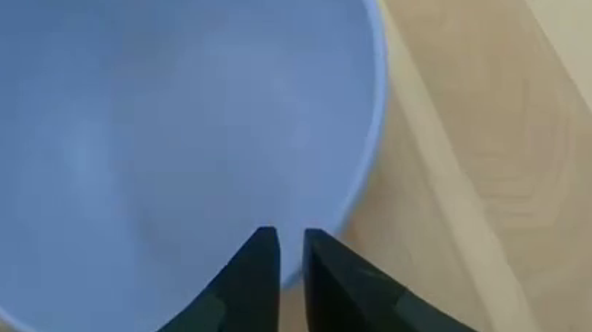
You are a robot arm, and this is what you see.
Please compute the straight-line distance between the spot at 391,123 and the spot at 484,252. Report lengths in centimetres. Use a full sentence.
The direct distance between the spot at 391,123 and the spot at 484,252 works out to 5.9 cm.

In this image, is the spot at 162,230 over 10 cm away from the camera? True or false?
true

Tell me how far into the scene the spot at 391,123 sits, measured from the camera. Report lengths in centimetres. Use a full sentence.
From where the picture was taken, the spot at 391,123 is about 19.4 cm away.

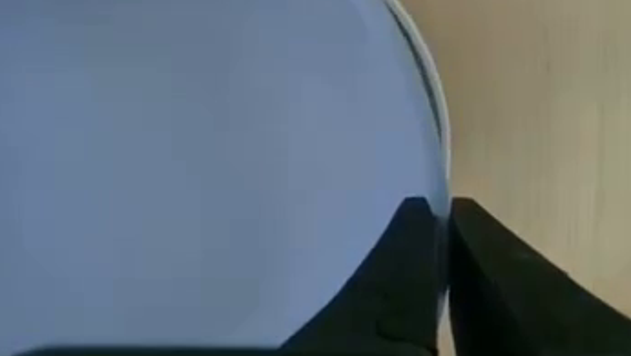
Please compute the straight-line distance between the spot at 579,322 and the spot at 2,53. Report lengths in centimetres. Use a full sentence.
The direct distance between the spot at 579,322 and the spot at 2,53 works out to 14.1 cm.

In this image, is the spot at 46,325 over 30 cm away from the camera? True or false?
false

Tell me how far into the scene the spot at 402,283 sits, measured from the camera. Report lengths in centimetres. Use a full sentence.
From where the picture was taken, the spot at 402,283 is about 7.3 cm away.

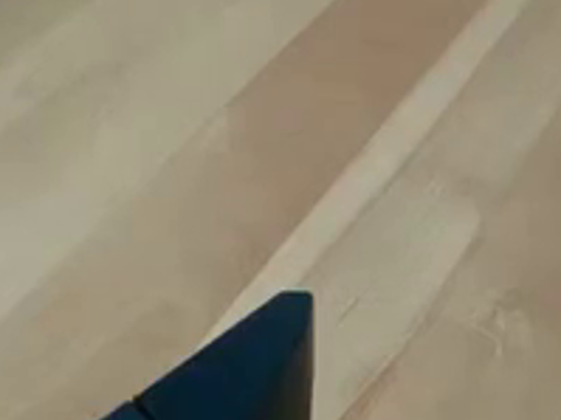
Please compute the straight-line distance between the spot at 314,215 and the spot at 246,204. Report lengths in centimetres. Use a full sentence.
The direct distance between the spot at 314,215 and the spot at 246,204 works out to 2.1 cm.

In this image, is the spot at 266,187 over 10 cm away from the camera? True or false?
true

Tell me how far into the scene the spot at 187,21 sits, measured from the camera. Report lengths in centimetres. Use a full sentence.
From where the picture was taken, the spot at 187,21 is about 33.3 cm away.

